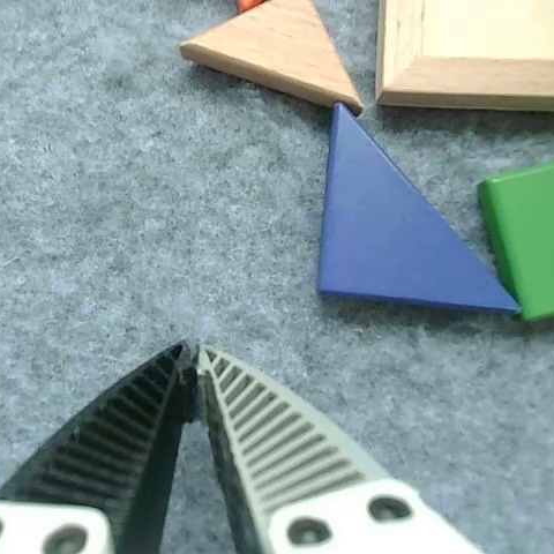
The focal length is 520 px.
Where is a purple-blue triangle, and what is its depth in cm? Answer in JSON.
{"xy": [390, 248], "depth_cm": 12.2}
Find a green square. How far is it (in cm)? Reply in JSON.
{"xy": [539, 208], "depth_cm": 12.1}
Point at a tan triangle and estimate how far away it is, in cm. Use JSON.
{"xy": [277, 46], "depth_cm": 12.7}
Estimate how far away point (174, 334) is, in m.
0.134
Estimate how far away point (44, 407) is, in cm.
13.4
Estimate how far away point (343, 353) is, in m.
0.131
